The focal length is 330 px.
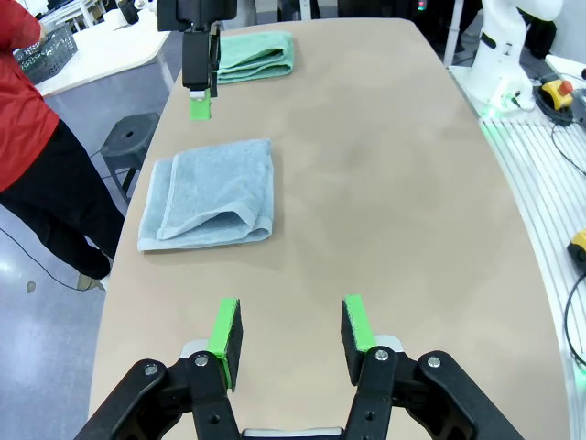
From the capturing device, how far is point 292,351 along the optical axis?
34.9 cm

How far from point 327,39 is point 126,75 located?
101.00 inches

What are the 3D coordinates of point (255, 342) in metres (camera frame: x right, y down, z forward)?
(-0.042, 0.131, 0.358)

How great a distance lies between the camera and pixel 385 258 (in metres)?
0.40

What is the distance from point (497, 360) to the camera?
310 mm

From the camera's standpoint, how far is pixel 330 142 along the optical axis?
0.51m

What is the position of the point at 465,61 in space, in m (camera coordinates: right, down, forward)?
(1.333, -1.264, 2.092)

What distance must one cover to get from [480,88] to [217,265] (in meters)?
0.78

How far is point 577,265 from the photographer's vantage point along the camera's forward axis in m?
0.49

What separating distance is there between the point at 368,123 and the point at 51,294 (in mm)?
1749

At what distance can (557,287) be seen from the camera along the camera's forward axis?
1.554 feet

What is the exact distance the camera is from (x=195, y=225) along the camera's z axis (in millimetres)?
437

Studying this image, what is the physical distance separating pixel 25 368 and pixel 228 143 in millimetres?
1686

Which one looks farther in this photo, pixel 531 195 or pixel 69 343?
pixel 69 343

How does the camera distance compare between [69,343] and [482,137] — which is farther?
[69,343]

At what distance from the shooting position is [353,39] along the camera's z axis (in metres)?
0.70

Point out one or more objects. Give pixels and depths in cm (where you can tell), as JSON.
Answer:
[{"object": "dark mesh basket", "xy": [44, 50]}, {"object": "mint green towel", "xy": [255, 54], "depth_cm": 61.6}, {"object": "pale blue-grey towel", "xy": [211, 194], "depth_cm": 47.2}]

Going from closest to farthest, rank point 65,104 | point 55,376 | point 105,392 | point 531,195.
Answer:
point 105,392 → point 531,195 → point 55,376 → point 65,104
